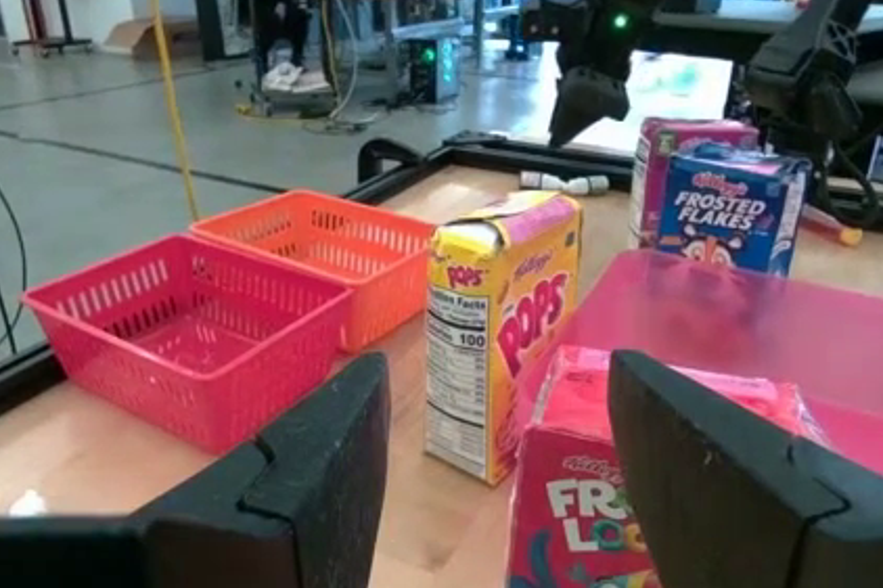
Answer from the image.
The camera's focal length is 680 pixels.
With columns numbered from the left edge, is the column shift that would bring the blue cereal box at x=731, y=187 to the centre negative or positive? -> Negative.
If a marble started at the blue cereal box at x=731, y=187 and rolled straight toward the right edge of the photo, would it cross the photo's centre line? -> No.
